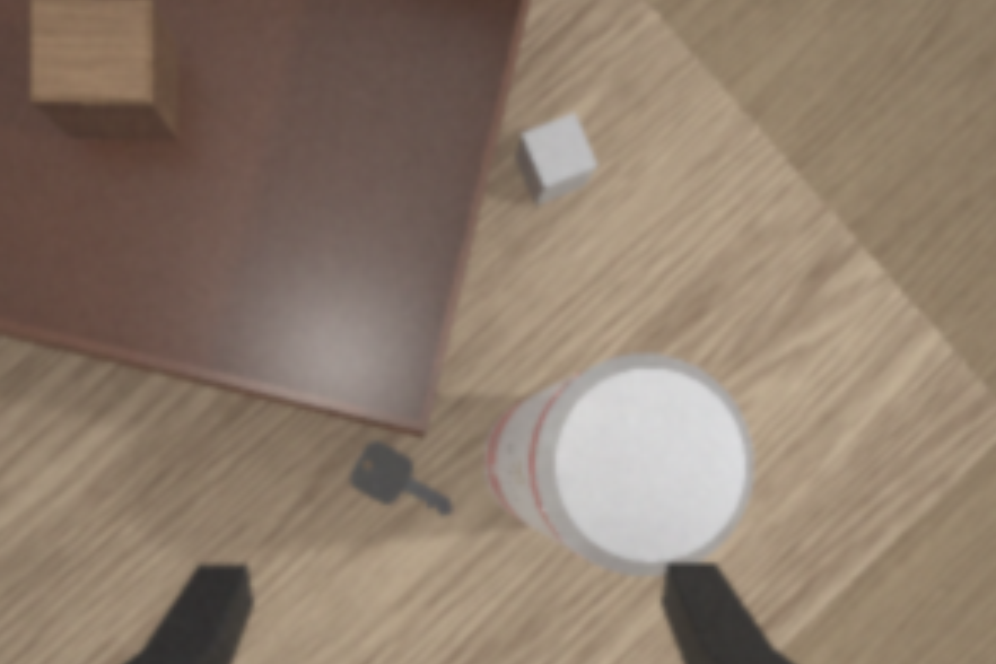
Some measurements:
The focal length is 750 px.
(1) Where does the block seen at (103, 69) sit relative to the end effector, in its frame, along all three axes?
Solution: Estimate: 12.4 cm to the left, 8.7 cm up and 18.0 cm forward.
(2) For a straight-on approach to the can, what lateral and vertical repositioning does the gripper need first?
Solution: The offset is 3.9 cm to the right and 0.5 cm up.
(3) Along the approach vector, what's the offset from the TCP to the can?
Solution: 4.0 cm in the pointing direction.
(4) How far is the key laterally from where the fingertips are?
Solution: Looks like 2.5 cm to the left.
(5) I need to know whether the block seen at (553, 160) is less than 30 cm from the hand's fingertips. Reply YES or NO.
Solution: YES.
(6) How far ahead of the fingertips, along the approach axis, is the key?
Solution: That'd be 14.9 cm.
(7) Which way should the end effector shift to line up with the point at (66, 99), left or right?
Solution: Should be left.
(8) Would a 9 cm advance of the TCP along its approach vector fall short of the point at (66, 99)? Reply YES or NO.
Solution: YES.
